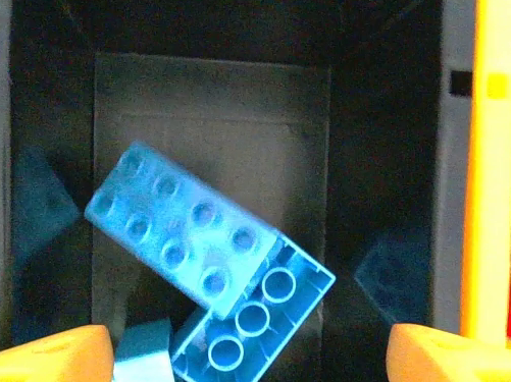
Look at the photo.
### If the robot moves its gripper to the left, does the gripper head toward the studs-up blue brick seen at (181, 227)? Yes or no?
Yes

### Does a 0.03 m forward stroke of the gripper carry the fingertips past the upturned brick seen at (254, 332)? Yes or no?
No

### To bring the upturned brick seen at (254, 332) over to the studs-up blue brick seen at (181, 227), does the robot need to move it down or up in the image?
Up

